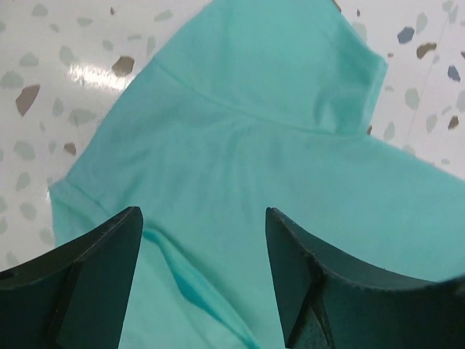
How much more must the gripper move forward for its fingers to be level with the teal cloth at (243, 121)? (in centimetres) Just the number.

11.6

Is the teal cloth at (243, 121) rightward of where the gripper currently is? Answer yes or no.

yes

